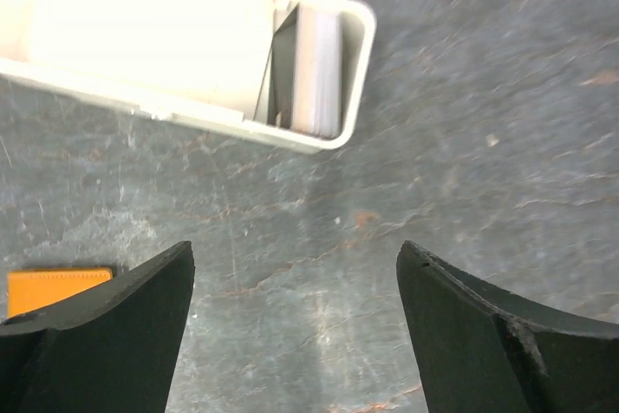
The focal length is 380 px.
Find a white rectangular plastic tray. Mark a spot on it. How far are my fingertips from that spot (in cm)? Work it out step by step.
Where the fingertips would meet: pixel (294, 248), depth ≈ 15.0 cm
White rectangular plastic tray: pixel (72, 44), depth ≈ 29.1 cm
Ahead = object depth - fingertip depth = 29.1 - 15.0 = 14.1 cm
Right of the fingertips ≈ -17.6 cm
Down from the fingertips ≈ -14.3 cm
Straight-line distance = sqrt(ahead^2 + right^2 + down^2) = sqrt(14.1^2 + (-17.6)^2 + (-14.3)^2) = 26.7 cm
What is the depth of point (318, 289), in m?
0.30
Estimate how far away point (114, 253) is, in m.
0.29
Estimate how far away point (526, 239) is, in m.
0.31
